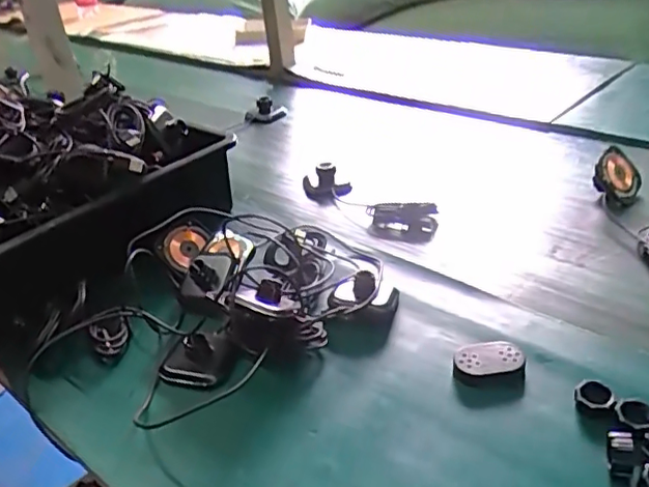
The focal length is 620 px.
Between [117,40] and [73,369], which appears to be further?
[117,40]

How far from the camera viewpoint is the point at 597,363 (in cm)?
48.8

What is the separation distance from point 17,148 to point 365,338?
40.8 centimetres

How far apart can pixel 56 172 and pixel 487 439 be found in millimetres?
471

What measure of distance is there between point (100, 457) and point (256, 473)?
0.12m

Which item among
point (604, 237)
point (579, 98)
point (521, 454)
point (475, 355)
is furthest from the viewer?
point (579, 98)

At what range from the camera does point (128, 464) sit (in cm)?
44.8

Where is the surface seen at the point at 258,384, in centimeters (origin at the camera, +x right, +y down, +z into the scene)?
(-5.4, 11.5, 50.1)

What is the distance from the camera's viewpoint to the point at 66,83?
87.8cm

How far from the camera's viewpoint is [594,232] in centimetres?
63.9

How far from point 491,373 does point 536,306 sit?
11.5cm

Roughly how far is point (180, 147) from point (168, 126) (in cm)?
3.8

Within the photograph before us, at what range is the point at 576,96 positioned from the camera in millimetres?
900

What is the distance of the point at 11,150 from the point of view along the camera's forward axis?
2.079ft

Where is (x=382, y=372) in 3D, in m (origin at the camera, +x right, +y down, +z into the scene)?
(0.046, 0.104, 0.497)

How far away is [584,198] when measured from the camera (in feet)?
2.38

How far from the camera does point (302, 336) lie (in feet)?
1.71

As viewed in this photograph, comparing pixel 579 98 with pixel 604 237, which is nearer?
pixel 604 237

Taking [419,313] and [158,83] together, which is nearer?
[419,313]

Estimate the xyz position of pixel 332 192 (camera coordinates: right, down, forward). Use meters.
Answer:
(0.010, -0.065, 0.785)

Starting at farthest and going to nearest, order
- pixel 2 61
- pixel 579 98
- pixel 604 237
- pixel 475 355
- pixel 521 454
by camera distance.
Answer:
pixel 2 61, pixel 579 98, pixel 604 237, pixel 475 355, pixel 521 454

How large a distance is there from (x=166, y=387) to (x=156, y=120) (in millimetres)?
347

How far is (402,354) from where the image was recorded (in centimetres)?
51.4
